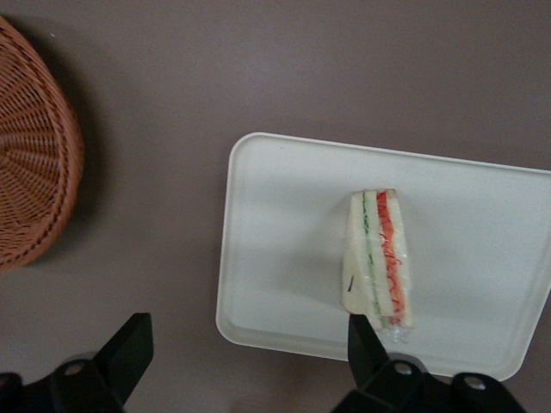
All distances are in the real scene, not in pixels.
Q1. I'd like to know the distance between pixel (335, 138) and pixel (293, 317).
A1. 22.6 centimetres

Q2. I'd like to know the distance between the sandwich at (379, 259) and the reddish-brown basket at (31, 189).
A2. 39.8 centimetres

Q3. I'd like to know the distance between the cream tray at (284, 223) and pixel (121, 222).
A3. 19.9 centimetres

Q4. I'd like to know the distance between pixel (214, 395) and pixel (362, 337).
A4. 41.8 centimetres

